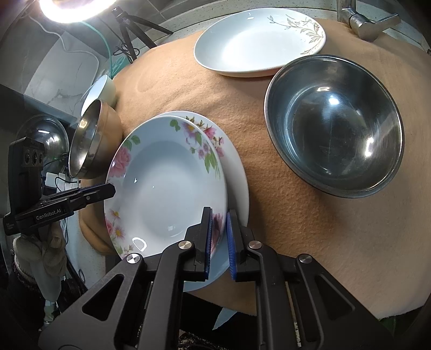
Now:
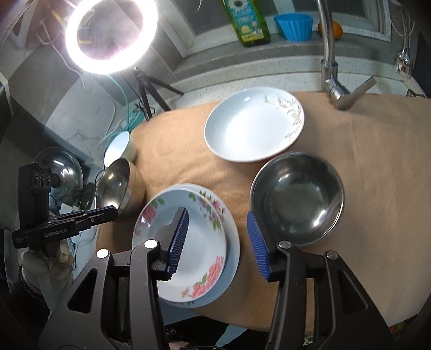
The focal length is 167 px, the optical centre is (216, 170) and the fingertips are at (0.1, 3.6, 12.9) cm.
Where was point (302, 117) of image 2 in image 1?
[322, 32]
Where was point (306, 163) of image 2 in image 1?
[341, 74]
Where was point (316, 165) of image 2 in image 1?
[355, 76]
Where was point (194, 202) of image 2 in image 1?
[177, 132]
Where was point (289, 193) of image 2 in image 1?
[319, 114]
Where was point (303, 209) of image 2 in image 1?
[341, 136]
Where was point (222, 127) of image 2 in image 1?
[218, 45]
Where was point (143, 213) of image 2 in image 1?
[115, 160]
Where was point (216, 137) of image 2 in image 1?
[209, 54]
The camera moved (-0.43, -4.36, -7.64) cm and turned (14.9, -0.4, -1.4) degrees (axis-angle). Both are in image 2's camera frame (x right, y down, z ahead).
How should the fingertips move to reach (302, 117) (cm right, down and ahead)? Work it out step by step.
Match in image 1: (322, 32)
Lens distortion: too large to triangulate
Depth by eye ≈ 22.9 cm
Right of the camera ≈ 13.7 cm
Down from the camera ≈ -8.4 cm
From the fingertips = (right, down, depth) - fingertips = (13.7, -8.4, 22.9) - (0.1, 3.6, 12.9) = (13.6, -12.0, 10.0) cm
Would closing now pinch that exact spot? no
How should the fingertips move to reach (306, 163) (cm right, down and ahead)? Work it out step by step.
Match in image 1: (341, 74)
Lens distortion: too large to triangulate
Depth by eye ≈ 18.1 cm
Right of the camera ≈ 11.0 cm
Down from the camera ≈ -0.8 cm
From the fingertips = (right, down, depth) - fingertips = (11.0, -0.8, 18.1) - (0.1, 3.6, 12.9) = (10.9, -4.4, 5.2) cm
Would closing now pinch that exact spot? no
